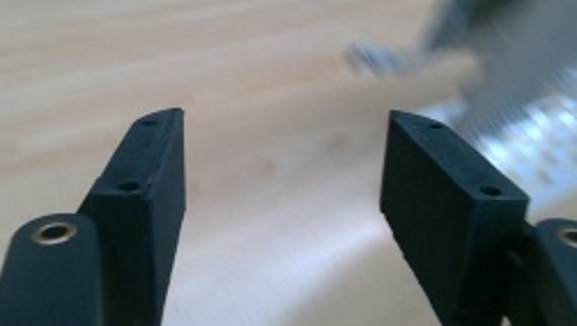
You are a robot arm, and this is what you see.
The camera sees the surface at (120, 203) at a depth of 7 cm.
The surface at (31, 244) is at a depth of 6 cm.
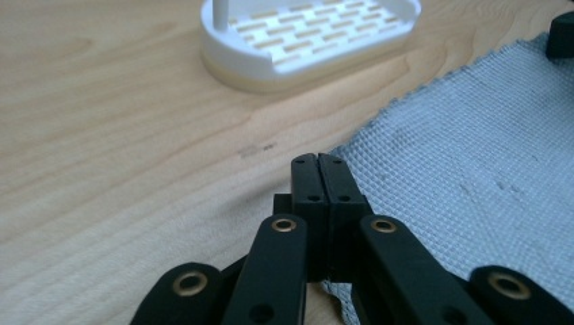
The camera sees the surface at (348, 133) at a depth of 16 cm.
The surface at (104, 156) is at a depth of 13 cm.
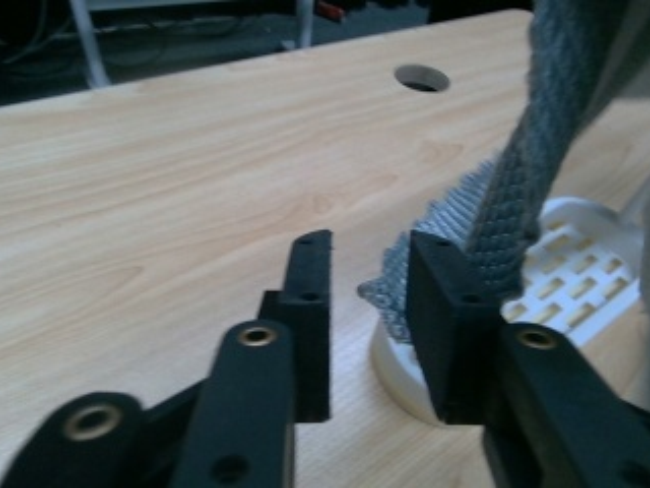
The camera sees the surface at (551, 362) at a depth of 6 cm.
The surface at (252, 279) is at a depth of 22 cm.
